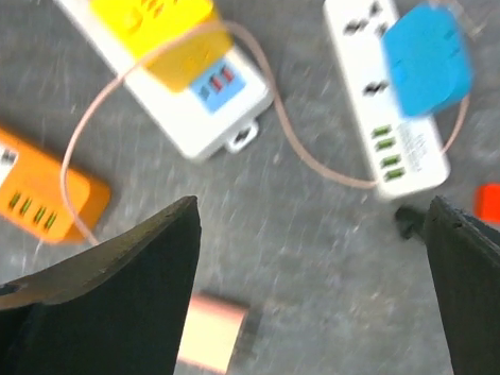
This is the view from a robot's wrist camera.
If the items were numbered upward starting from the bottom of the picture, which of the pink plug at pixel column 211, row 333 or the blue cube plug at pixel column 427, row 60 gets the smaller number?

the pink plug

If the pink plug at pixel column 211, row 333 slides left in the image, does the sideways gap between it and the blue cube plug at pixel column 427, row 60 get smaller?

no

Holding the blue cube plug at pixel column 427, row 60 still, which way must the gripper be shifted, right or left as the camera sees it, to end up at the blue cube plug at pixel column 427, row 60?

right

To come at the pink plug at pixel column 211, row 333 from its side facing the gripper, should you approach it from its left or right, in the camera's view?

right

